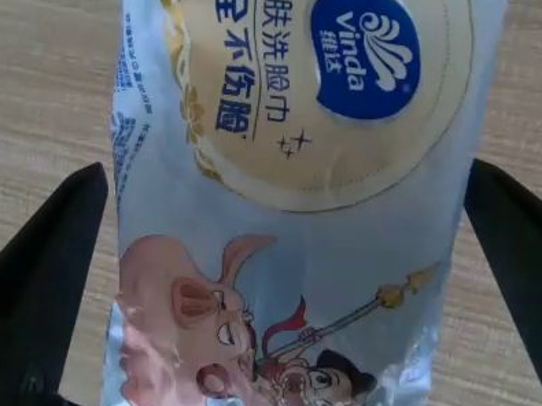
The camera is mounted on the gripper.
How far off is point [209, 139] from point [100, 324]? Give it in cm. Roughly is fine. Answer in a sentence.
The distance separating point [100, 324] and point [209, 139] is roughly 17 centimetres.
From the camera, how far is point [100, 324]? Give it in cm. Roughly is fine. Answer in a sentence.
From the viewpoint of this photo, point [100, 324] is 21 centimetres away.
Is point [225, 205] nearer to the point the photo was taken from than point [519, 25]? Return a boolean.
true
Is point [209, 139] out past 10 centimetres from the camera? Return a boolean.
false
